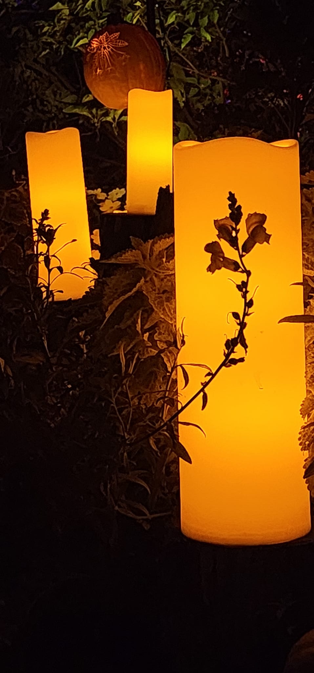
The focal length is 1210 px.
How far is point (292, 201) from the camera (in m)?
2.302
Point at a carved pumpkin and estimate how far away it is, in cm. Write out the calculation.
Location: (122, 64)
Edge pixels: (88, 87), (156, 41)
Apparent size = √((156 - 88)² + (87 - 41)²) = 82 px
Real size ≈ 20.4 cm
Depth = focal length × real size / apparent size = 1210 × 20.4 / 82 = 301.0 cm
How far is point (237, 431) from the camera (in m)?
2.300
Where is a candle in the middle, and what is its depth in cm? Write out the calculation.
Location: (148, 148)
Edge pixels: (144, 214), (152, 91)
Apparent size = √((152 - 144)² + (214 - 91)²) = 123 px
Real size ≈ 28.5 cm
Depth = focal length × real size / apparent size = 1210 × 28.5 / 123 = 280.4 cm
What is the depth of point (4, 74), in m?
3.536
